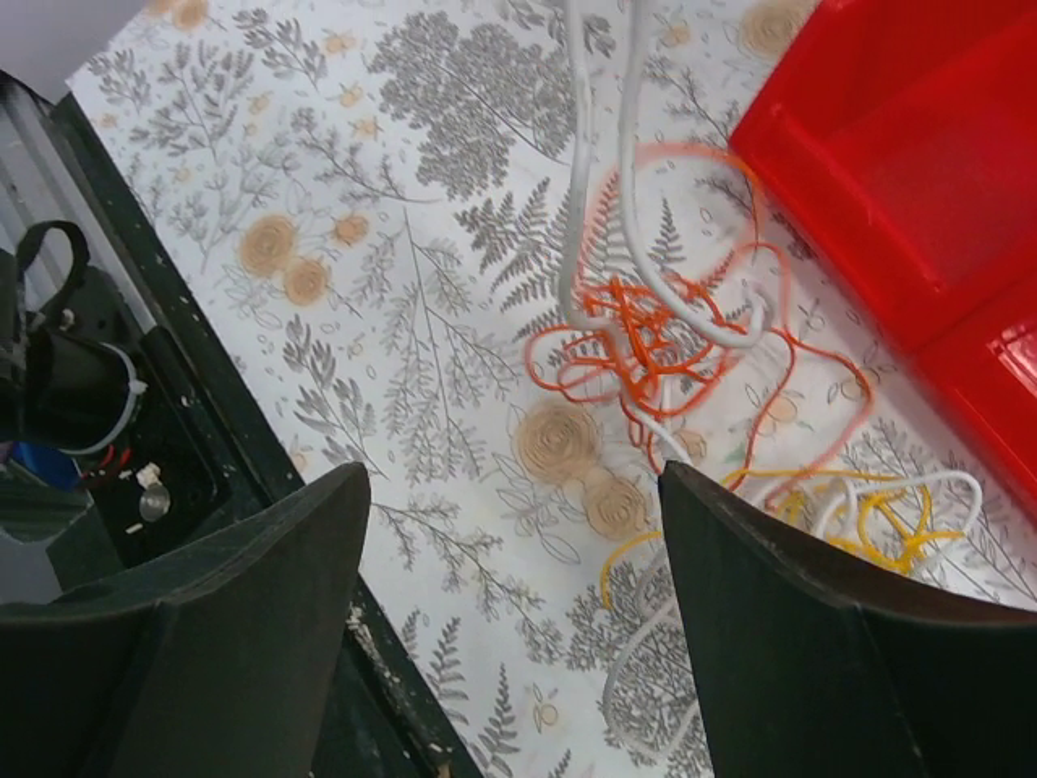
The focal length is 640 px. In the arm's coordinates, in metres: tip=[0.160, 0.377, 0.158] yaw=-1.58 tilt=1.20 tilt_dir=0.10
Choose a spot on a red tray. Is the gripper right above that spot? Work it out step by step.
Red tray: pixel (887, 133)
Spot straight below the gripper: (608, 535)
Offset right in the image ~ 0.135 m
Offset up in the image ~ 0.175 m
Image right, in the arm's axes = (cos(yaw), sin(yaw)) = (cos(-1.58), sin(-1.58)) = (-0.009, -1.000)
Image up, in the arm's axes = (-sin(yaw), cos(yaw)) = (1.000, -0.009)
Move = offset right * image right + offset up * image up = 0.135 * (-0.009, -1.000) + 0.175 * (1.000, -0.009) = (0.174, -0.137) m
New position = tip + move = (0.160, 0.377) + (0.174, -0.137) = (0.334, 0.240) m
Length of the move = sqrt(0.174**2 + (-0.137)**2) = 0.221 m
Lined up (within 0.02 m)? 0.221 >= 0.02, so no
